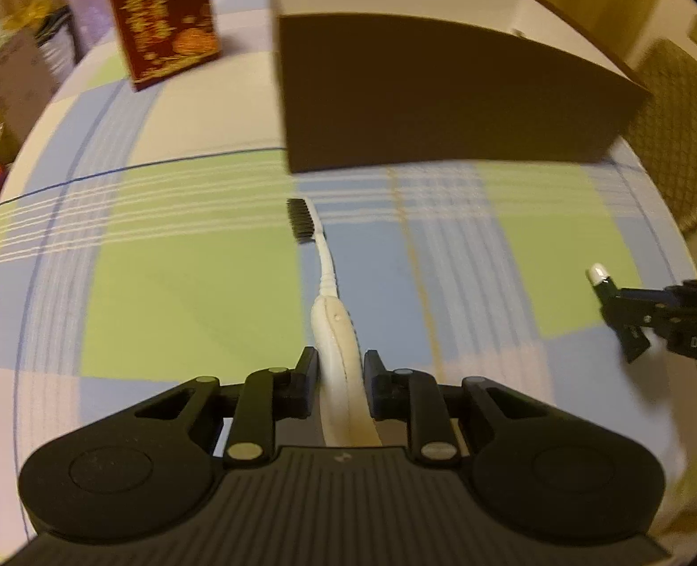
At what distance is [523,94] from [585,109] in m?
0.079

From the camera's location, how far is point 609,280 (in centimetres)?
19.5

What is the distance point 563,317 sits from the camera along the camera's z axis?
0.196 m

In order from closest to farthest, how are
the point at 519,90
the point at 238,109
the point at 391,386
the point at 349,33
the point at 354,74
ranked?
the point at 391,386, the point at 349,33, the point at 354,74, the point at 519,90, the point at 238,109

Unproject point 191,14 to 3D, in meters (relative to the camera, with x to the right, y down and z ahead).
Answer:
(-0.157, -0.270, 0.222)

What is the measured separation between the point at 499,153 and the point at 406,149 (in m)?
0.088

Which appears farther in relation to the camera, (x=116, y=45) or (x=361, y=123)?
(x=116, y=45)

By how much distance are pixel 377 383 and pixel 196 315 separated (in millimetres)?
124

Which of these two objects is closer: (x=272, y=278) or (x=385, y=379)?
(x=385, y=379)

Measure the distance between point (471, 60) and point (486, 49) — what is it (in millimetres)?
13

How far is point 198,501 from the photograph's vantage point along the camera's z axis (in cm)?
4.3

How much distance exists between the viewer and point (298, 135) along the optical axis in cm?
19.3

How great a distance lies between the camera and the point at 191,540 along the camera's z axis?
0.114 feet

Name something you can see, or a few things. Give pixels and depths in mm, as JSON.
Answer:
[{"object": "toothbrush", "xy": [326, 282], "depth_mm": 187}]

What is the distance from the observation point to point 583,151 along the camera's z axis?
0.251m

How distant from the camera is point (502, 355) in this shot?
182 mm

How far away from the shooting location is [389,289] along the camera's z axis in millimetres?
195

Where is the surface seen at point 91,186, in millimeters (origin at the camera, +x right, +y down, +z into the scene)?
(-220, -81, 211)
